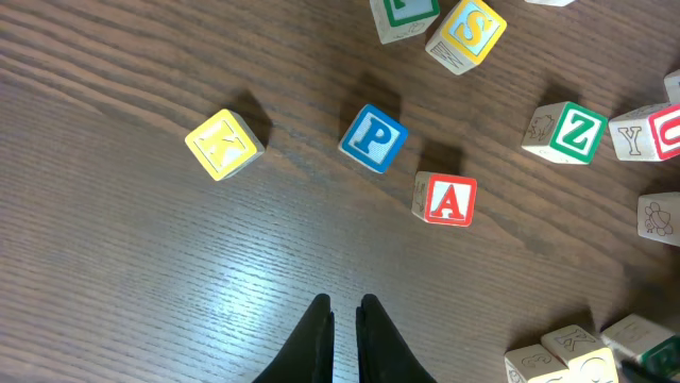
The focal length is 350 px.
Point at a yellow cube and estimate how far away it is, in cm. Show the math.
Pixel: (223, 143)
Endpoints: (207, 121), (242, 168)
Apparent size = √((242 - 207)² + (168 - 121)²) = 59 px
Physical size ≈ 3.2 cm
Distance from the camera = focal length · physical size / apparent size = 350 · 3.2 / 59 = 19.0 cm
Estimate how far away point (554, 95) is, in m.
0.233
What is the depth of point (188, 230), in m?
0.227
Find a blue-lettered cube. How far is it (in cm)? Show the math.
Pixel: (374, 138)
Endpoints: (351, 124), (397, 153)
Apparent size = √((397 - 351)² + (153 - 124)²) = 54 px
Physical size ≈ 3.1 cm
Distance from the camera = focal length · physical size / apparent size = 350 · 3.1 / 54 = 20.1 cm
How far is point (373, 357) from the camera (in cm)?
6.4
